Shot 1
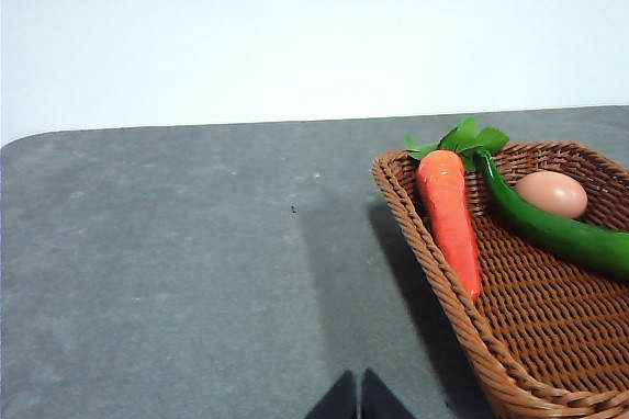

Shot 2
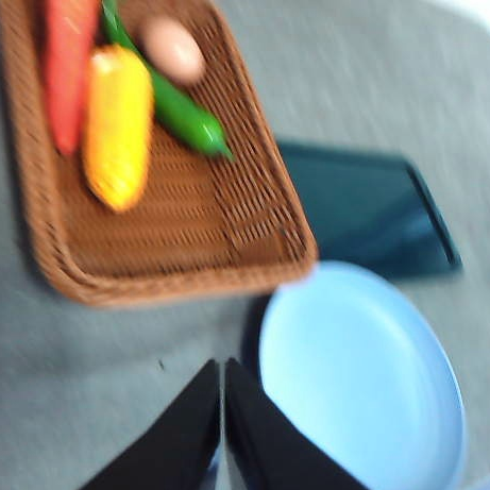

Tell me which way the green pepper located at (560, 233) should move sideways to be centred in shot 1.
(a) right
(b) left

b

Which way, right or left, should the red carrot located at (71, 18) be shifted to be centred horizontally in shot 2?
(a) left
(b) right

b

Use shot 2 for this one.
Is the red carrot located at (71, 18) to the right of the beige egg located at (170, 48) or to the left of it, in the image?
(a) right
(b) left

b

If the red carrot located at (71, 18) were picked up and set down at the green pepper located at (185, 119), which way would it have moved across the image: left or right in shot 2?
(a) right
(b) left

a

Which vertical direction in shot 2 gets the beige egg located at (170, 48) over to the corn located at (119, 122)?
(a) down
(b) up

a

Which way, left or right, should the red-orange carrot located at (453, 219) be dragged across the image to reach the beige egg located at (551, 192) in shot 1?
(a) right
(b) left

a

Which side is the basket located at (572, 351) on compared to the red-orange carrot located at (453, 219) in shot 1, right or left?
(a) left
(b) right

b

